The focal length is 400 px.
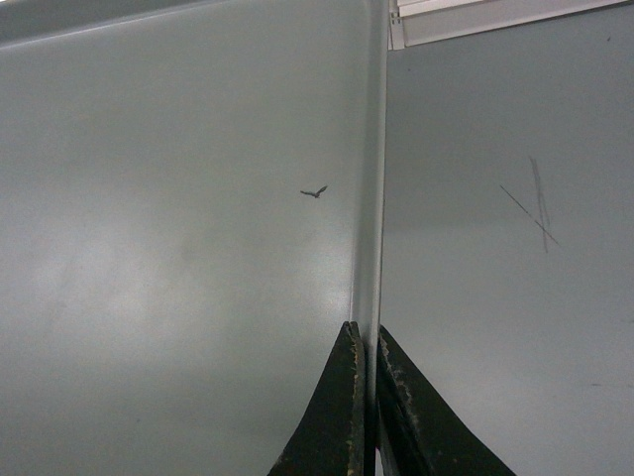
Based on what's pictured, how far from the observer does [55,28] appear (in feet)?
0.623

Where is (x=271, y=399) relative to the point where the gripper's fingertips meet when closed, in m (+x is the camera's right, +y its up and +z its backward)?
(-0.023, -0.018, -0.005)

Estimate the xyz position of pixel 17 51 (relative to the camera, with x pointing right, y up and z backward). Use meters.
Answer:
(-0.153, 0.097, -0.197)

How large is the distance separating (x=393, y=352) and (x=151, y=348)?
76mm

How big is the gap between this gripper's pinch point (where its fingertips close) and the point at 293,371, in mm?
22

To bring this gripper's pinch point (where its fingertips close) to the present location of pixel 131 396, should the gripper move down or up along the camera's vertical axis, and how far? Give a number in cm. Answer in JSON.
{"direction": "down", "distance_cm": 2.1}

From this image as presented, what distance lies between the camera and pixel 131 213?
141mm

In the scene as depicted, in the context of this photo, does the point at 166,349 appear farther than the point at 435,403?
Yes

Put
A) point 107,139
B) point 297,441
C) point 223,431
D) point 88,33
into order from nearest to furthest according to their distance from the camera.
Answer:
point 297,441 < point 223,431 < point 107,139 < point 88,33

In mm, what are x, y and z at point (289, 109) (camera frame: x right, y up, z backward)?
(-13, 49, -144)

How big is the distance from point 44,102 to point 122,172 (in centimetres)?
6.7

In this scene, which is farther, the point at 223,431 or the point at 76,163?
the point at 76,163

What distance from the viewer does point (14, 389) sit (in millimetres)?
126

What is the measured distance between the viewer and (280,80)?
0.491 ft

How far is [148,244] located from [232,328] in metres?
0.045

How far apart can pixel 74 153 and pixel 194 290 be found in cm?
8.7

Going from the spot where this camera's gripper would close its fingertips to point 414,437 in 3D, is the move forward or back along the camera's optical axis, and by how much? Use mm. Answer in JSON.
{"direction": "back", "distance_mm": 35}

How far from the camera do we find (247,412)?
106 mm

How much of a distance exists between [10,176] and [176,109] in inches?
3.02

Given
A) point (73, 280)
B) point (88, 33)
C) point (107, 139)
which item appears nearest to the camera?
point (73, 280)

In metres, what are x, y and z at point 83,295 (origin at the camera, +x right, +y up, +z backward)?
(-0.080, -0.017, -0.132)

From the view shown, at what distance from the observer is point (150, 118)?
157mm

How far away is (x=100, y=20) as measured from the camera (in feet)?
0.604

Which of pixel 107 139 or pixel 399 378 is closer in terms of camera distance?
pixel 399 378

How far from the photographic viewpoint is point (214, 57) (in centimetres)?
16.2

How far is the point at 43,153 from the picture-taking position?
6.46 inches

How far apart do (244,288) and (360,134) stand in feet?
0.205
